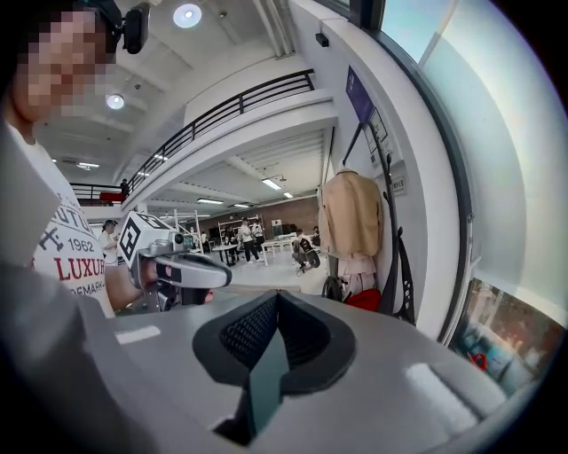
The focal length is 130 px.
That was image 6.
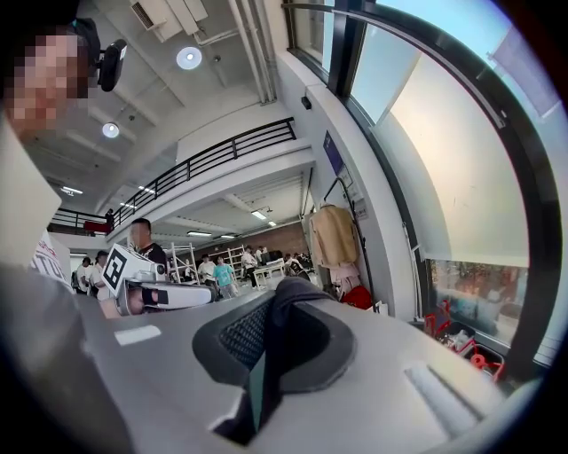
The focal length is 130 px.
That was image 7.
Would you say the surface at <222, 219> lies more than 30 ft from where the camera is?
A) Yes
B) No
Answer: B)
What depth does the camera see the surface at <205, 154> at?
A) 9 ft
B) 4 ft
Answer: A)
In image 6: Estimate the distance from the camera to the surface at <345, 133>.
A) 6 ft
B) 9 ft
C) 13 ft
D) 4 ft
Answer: D)
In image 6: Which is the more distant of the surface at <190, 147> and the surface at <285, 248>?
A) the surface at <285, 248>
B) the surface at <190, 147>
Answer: A)
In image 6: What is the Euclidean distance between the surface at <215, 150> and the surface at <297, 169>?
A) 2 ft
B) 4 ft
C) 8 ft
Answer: C)
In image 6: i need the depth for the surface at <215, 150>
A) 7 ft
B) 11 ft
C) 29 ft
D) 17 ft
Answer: A)
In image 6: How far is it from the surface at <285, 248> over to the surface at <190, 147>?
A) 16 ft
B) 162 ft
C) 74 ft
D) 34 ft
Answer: A)
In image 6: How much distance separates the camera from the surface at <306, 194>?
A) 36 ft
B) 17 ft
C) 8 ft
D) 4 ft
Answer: B)
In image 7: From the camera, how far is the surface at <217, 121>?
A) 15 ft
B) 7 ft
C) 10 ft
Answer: C)
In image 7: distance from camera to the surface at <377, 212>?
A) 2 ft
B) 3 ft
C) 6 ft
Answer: B)
